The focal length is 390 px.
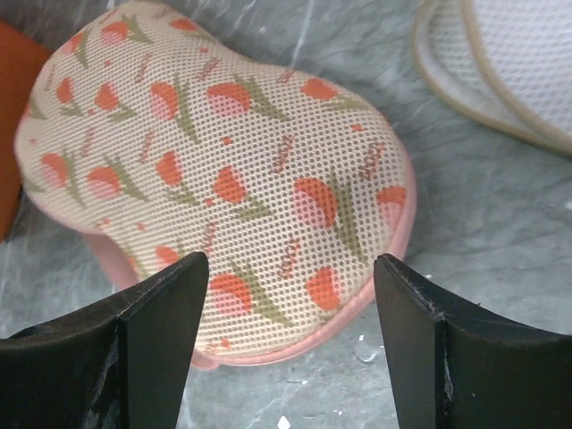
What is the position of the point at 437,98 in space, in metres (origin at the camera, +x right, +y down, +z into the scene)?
(0.087, -0.066, 0.217)

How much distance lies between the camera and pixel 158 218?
0.789 feet

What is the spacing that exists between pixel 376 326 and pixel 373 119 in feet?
0.40

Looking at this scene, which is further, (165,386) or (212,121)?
(212,121)

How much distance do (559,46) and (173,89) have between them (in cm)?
20.8

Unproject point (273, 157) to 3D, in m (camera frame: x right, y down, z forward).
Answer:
(-0.006, -0.030, 0.209)

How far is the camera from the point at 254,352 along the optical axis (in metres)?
0.21

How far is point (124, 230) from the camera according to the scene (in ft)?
0.83

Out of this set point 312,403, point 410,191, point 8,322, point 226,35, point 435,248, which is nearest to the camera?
point 410,191

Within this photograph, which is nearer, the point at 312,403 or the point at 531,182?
the point at 531,182

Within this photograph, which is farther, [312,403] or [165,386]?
[312,403]

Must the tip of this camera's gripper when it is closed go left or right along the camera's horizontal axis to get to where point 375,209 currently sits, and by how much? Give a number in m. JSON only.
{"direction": "right", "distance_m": 0.042}

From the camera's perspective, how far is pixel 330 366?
244 mm

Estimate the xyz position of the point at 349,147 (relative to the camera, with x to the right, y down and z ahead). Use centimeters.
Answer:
(3.3, -3.4, 19.6)

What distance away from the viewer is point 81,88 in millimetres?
285

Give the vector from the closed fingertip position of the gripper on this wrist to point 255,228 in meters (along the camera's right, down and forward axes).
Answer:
(-0.018, -0.011, 0.059)

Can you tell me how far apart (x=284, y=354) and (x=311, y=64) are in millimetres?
182

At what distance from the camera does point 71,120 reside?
286 millimetres

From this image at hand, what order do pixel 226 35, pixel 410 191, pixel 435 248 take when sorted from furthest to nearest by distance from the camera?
1. pixel 226 35
2. pixel 435 248
3. pixel 410 191

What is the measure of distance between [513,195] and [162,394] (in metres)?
0.19

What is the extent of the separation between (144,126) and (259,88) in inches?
3.27

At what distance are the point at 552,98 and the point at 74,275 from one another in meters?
0.40

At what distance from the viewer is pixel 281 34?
0.885ft

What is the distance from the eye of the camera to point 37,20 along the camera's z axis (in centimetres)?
42.1

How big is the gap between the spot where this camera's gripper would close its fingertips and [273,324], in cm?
6.5

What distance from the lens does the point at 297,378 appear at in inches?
10.08

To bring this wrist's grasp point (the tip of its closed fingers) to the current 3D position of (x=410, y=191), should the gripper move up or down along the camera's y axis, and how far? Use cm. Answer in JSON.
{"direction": "up", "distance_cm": 2.9}
